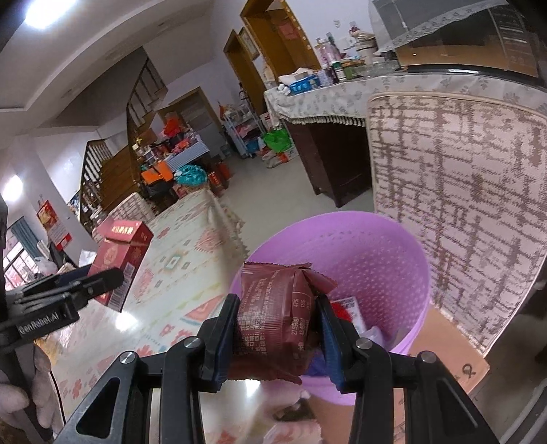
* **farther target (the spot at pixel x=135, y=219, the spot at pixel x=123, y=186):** The spot at pixel x=123, y=186.
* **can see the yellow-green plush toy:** N.
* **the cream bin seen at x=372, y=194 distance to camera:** Not in frame.
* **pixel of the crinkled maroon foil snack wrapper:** x=276, y=318
